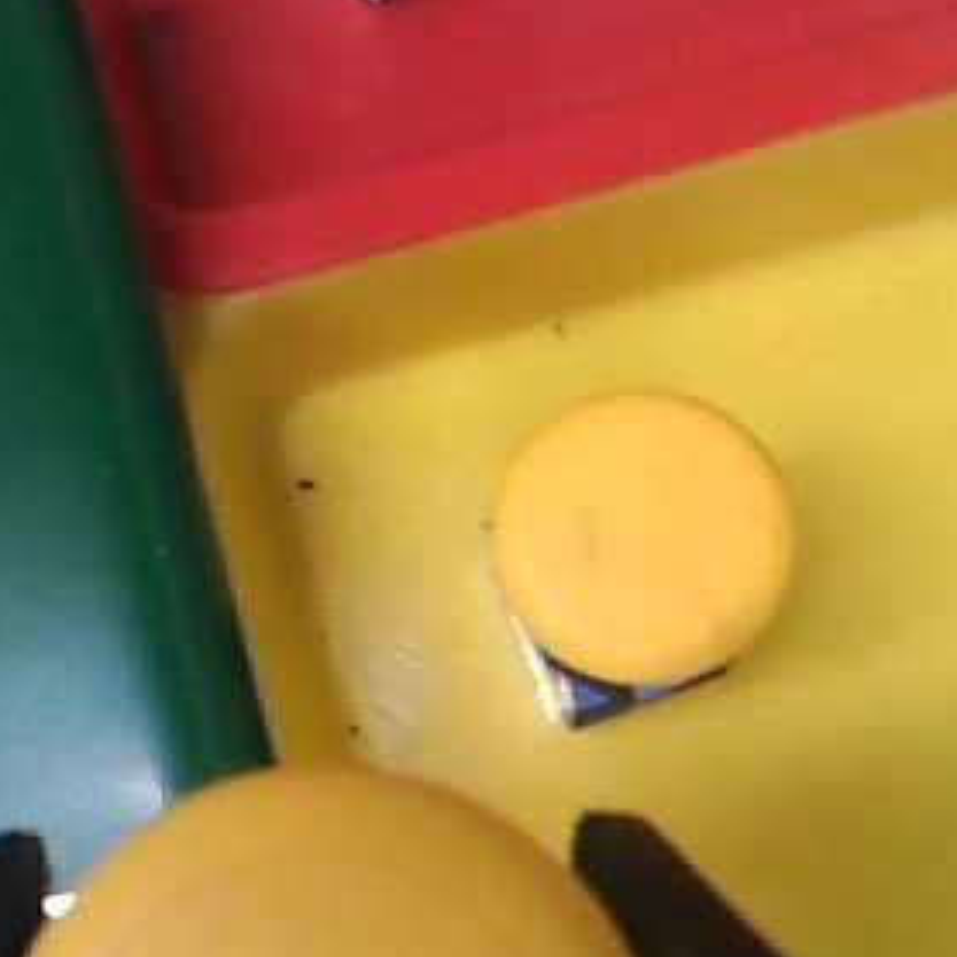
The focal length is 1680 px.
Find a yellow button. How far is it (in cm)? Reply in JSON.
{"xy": [645, 524], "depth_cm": 20.9}
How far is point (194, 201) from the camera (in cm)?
29.9
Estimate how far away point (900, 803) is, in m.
0.270
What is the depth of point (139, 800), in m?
0.213
